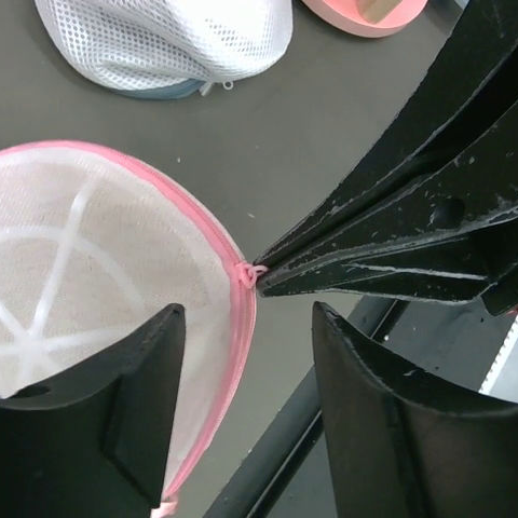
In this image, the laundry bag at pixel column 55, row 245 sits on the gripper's left.
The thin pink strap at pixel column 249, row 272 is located 0.016 metres from the end effector's fingertips.
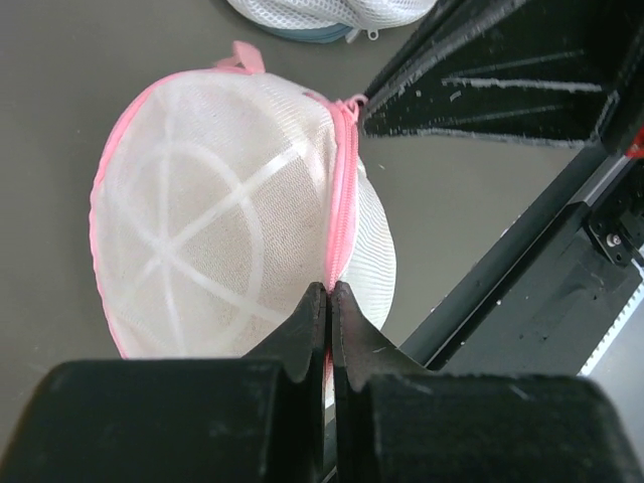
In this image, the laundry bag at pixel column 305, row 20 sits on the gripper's left.
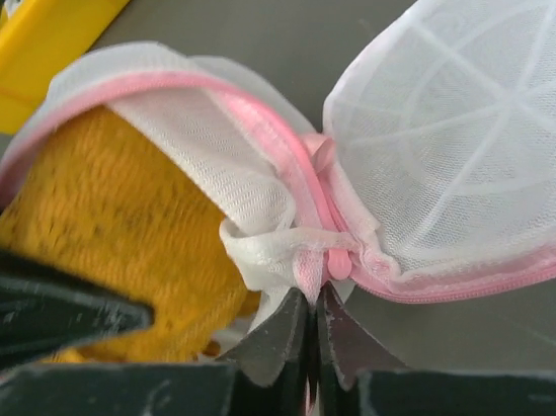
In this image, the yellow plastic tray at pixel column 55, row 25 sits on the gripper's left.
